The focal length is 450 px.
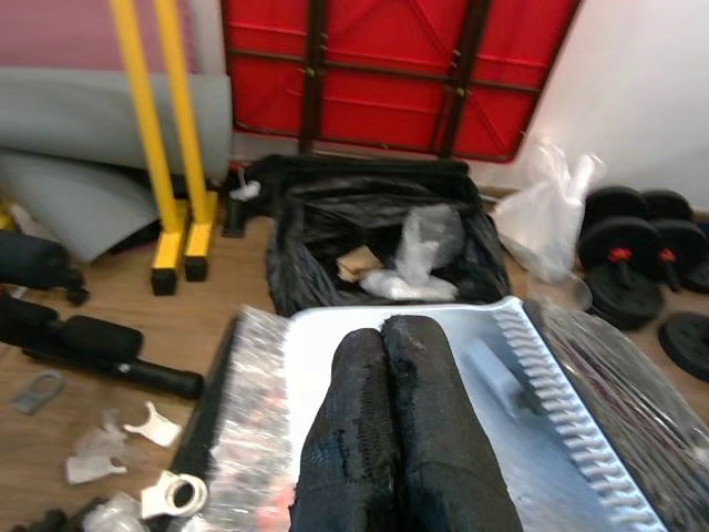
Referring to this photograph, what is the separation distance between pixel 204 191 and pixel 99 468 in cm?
65.6

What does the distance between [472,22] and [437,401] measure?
3.795ft

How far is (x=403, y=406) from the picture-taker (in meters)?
0.070

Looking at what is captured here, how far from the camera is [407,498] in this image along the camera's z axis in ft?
0.200

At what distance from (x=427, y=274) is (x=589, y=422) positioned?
75.2 cm

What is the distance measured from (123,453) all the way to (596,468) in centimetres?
84.5

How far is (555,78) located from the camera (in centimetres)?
121.9

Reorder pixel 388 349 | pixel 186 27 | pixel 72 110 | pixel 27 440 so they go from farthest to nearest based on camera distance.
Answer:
pixel 186 27 → pixel 72 110 → pixel 27 440 → pixel 388 349

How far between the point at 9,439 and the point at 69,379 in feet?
0.434

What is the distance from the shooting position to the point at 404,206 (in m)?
0.977

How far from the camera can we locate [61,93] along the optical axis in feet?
3.143

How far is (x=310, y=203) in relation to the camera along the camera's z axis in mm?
942

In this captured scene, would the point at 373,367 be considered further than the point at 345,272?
No

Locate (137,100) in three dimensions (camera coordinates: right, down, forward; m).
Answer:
(-0.455, -0.336, 0.912)

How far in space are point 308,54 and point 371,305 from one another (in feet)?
2.110

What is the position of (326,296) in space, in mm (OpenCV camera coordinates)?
(-64, 59, 839)

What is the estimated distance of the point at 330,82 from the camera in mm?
1177

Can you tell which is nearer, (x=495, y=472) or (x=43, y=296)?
(x=495, y=472)

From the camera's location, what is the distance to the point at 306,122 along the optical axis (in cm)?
119.4

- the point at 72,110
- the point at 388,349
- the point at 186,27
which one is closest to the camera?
the point at 388,349

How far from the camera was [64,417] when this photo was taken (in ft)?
2.772

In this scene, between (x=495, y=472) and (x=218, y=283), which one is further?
(x=218, y=283)

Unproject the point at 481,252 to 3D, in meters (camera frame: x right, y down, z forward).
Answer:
(0.257, -0.027, 0.960)
